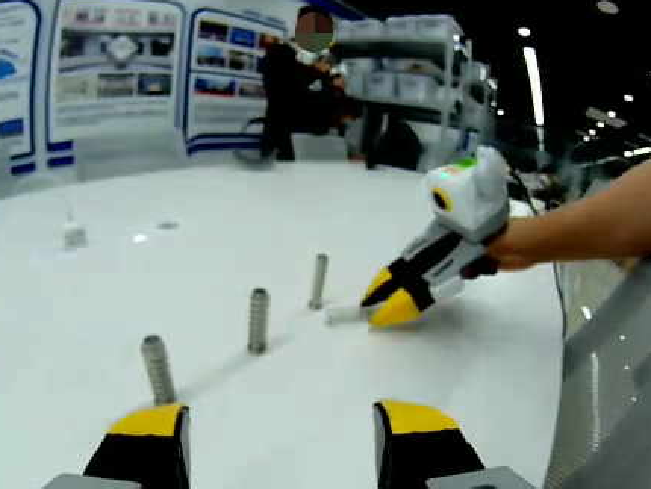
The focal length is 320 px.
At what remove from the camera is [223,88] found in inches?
87.33

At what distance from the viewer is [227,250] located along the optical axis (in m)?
0.444

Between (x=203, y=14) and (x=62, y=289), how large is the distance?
2436mm

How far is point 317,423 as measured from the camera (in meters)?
0.197

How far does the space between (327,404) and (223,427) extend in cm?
7.7

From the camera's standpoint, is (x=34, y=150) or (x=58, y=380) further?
(x=34, y=150)

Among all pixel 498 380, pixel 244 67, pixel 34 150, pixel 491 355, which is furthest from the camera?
pixel 244 67

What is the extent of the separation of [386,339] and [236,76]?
255.8 centimetres

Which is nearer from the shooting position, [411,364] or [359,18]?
[411,364]

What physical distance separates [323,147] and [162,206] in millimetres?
1244

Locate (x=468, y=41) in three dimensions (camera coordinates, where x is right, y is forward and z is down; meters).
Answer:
(1.298, 2.170, -1.721)

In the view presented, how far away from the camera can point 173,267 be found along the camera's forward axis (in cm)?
37.2

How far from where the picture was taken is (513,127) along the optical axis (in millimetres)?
4836

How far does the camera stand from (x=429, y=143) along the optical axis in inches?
92.24

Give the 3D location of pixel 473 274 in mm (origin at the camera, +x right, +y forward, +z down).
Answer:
(145, 291, 28)

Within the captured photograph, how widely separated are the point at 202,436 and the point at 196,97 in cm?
242.0

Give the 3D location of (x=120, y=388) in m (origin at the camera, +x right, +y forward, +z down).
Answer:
(-0.148, 0.184, 0.107)

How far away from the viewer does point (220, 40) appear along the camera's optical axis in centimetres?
202.9

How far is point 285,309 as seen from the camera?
0.325m

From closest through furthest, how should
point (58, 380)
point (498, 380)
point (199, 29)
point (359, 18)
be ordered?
point (58, 380) < point (498, 380) < point (199, 29) < point (359, 18)

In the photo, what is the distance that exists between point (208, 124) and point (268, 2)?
4.227 feet

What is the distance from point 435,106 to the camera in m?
2.158
